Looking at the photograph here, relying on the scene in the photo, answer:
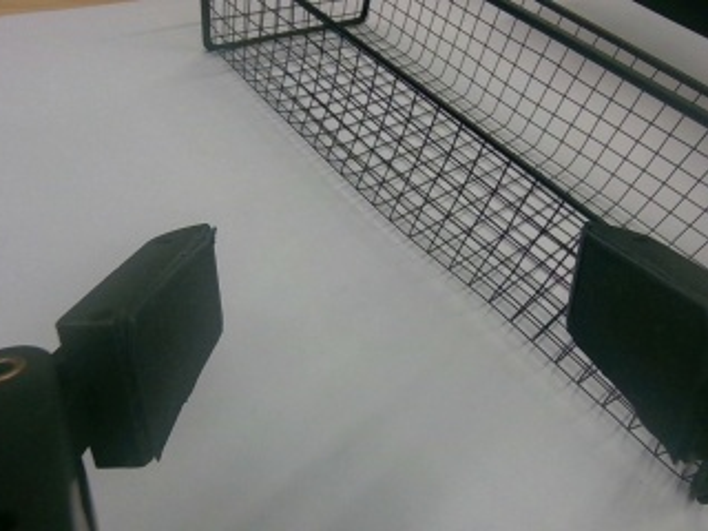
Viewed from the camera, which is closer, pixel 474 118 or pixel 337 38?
pixel 474 118

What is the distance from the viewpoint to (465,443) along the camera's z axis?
0.612 feet

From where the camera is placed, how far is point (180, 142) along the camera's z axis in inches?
10.60

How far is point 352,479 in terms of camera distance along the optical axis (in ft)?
0.559

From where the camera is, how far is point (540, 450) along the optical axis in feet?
0.626

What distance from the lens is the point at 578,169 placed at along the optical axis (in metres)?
0.330

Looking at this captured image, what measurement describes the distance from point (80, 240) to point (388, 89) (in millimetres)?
234

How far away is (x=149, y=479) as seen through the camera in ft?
0.520

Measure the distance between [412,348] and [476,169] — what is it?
0.150m

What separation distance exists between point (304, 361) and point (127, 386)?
0.130 meters

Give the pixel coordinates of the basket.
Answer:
(514, 142)

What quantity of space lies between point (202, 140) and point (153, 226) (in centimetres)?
7.1

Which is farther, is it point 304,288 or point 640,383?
point 304,288

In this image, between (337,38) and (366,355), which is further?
(337,38)

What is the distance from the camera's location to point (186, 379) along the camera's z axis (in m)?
0.087

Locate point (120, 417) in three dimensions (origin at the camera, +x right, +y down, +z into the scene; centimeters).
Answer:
(-3.4, 2.2, 7.1)

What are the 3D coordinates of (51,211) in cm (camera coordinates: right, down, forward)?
(-13.8, -2.5, 22.2)

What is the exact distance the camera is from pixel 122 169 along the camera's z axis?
0.812 feet
